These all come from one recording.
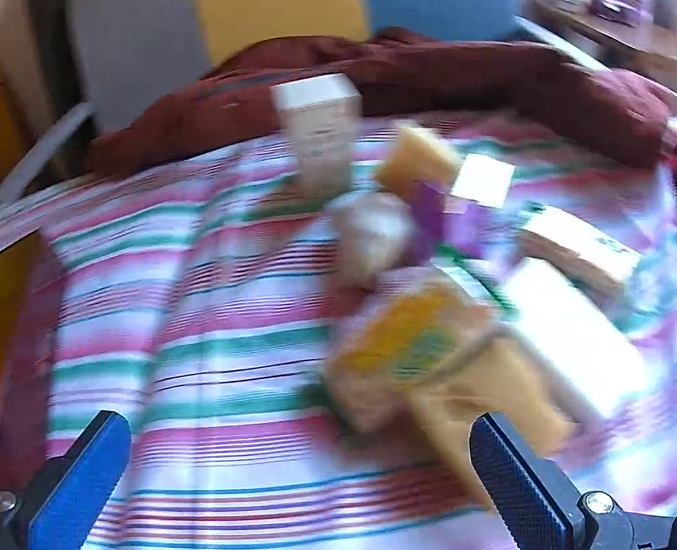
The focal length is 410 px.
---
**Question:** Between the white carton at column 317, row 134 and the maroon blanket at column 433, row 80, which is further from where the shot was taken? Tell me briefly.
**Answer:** The maroon blanket is more distant.

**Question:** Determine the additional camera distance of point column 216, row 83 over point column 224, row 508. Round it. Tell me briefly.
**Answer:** Depth difference is 0.23 m.

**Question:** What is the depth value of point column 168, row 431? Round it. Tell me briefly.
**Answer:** Point column 168, row 431 sits about 0.21 m away.

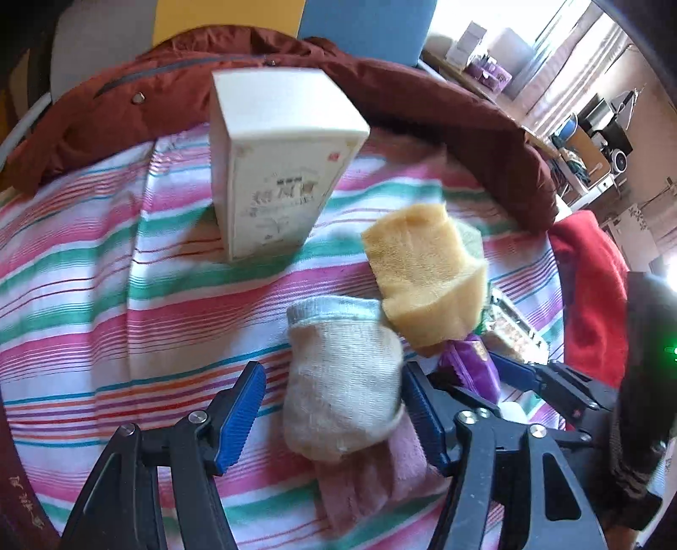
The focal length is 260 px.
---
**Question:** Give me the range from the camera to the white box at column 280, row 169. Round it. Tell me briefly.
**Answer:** Maybe 0.08 m.

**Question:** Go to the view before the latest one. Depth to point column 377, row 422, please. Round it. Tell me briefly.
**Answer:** 0.19 m.

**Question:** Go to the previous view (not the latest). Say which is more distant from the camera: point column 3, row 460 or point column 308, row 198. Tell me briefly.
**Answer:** Probably point column 308, row 198.

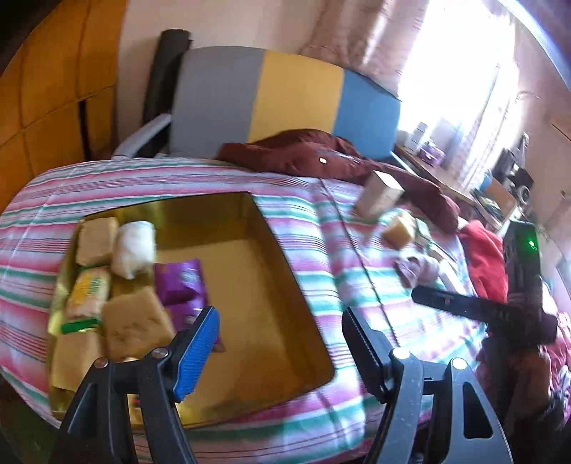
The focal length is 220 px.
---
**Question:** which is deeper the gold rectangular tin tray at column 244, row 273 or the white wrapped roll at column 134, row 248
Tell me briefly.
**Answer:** I think the gold rectangular tin tray.

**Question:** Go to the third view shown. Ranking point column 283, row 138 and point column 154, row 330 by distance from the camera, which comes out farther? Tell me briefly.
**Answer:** Point column 283, row 138 is further.

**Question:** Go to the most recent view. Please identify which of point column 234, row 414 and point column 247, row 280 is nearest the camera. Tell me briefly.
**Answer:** That's point column 234, row 414.

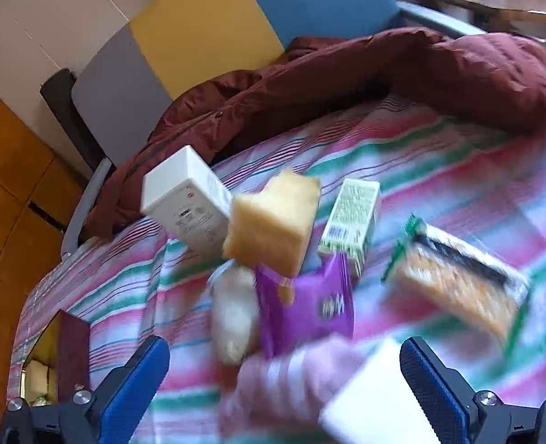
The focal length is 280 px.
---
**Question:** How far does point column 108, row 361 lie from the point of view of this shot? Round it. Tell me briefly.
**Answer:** The camera is 0.26 m from point column 108, row 361.

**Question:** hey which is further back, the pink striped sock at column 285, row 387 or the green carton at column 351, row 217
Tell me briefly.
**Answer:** It would be the green carton.

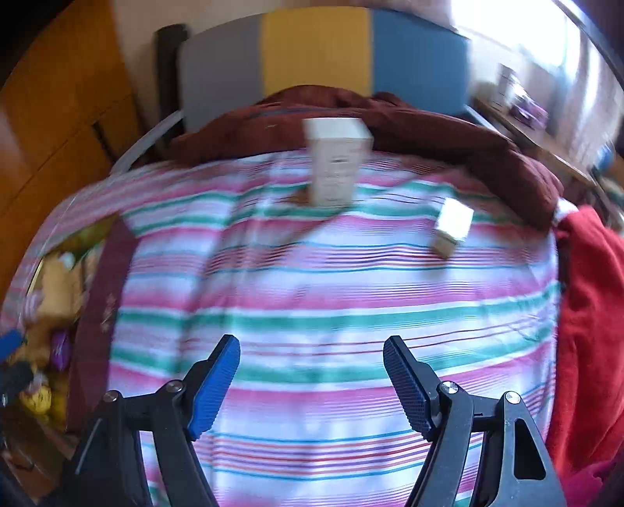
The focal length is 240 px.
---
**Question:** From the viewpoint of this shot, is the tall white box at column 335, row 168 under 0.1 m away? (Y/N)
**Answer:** N.

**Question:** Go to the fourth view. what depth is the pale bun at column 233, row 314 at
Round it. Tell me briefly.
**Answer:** I'd estimate 0.18 m.

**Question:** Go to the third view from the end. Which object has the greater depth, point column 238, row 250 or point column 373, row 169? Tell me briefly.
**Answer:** Point column 373, row 169 sits farther back.

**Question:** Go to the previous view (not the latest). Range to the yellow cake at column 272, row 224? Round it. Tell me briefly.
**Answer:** Roughly 0.18 m.

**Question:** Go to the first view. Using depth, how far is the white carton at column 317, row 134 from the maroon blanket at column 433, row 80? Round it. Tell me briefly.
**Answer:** It comes to 0.20 m.

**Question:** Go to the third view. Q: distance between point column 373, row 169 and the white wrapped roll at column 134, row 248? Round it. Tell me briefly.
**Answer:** Estimated: 0.57 m.

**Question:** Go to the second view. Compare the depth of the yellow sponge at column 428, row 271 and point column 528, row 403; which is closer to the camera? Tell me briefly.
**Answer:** Going with the yellow sponge at column 428, row 271.

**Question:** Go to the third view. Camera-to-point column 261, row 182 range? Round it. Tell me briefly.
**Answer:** Point column 261, row 182 sits about 0.43 m away.

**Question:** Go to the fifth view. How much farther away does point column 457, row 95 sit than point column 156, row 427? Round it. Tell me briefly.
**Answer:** 0.52 m, approximately.

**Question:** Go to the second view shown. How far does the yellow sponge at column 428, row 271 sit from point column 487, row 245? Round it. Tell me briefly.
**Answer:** About 0.16 m, straight-line.

